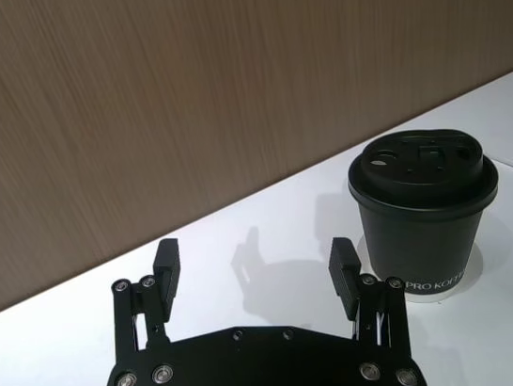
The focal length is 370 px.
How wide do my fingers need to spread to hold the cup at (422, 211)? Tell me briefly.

Somewhere near 81 mm.

